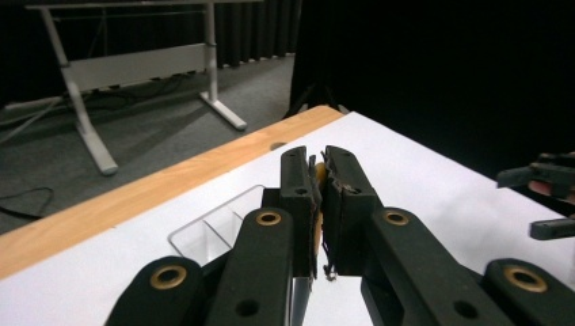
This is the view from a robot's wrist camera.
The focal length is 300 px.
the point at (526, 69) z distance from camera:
96.1 cm
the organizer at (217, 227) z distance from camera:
34.1 cm
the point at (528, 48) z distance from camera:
93.9 cm
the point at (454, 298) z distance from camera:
4.9 cm
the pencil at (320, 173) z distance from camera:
10.1 cm
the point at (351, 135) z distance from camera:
68.4 cm
